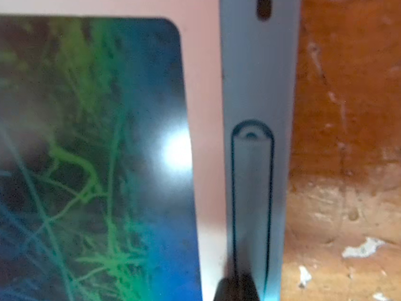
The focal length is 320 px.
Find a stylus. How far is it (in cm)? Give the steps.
Pixel: (252, 199)
Opposite edges: (232, 210), (271, 210)
Size in the image = 271 - 232 = 39 px
Real size ≈ 1.0 cm
Distance from the camera = focal length · real size / size in the image = 320 · 1.0 / 39 = 8.2 cm
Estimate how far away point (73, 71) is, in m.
0.073
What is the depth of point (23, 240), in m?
0.101
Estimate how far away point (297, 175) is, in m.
0.085
